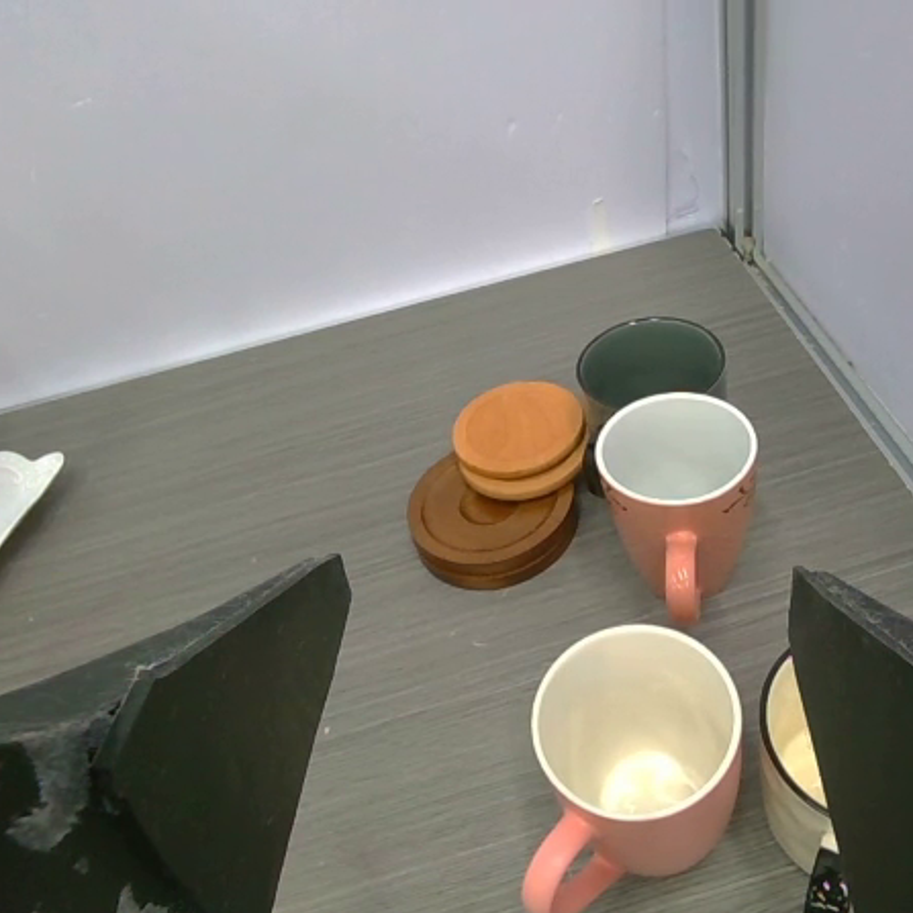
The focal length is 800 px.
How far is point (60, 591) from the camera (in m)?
0.547
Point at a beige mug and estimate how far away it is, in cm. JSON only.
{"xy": [799, 818], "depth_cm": 31.7}
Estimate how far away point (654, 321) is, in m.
0.507
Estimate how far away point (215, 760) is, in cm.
9.8
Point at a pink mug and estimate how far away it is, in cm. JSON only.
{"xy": [636, 709], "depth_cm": 36.1}
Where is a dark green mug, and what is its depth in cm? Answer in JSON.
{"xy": [652, 356], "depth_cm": 51.1}
